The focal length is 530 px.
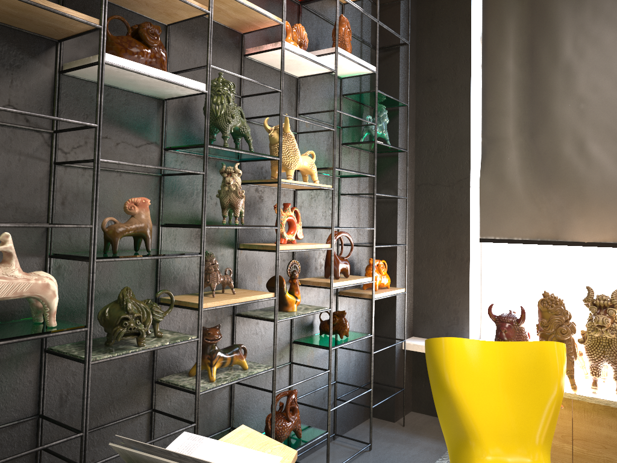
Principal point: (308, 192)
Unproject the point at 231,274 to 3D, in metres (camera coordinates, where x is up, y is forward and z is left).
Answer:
(-0.38, 2.51, 0.36)

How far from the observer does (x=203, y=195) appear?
218cm

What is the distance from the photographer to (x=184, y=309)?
96.3 inches

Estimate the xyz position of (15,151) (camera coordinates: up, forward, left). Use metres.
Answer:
(0.14, 1.83, 1.01)

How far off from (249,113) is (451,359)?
1.59 meters

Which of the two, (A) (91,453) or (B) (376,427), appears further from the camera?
(B) (376,427)

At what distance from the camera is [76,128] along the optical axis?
1850mm

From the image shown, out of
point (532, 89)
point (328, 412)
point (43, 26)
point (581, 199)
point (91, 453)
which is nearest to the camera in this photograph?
point (43, 26)

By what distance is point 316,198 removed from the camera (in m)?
3.35

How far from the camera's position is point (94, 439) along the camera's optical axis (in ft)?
6.77

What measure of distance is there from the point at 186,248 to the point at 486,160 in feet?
7.75

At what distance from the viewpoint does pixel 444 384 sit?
245cm

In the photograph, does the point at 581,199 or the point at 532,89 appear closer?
the point at 581,199

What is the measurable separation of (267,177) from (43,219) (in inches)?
50.3

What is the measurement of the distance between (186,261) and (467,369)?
139 centimetres

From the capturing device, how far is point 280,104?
8.59 feet

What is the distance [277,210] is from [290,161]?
0.31 m

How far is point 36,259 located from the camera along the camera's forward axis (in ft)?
6.18

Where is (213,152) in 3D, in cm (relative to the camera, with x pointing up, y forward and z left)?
(19, 244, 43)

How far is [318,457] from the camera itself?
3.23m

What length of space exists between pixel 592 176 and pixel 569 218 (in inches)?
12.0

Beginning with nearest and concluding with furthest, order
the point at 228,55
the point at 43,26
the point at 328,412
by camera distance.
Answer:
the point at 43,26 → the point at 228,55 → the point at 328,412

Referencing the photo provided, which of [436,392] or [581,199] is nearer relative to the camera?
[436,392]
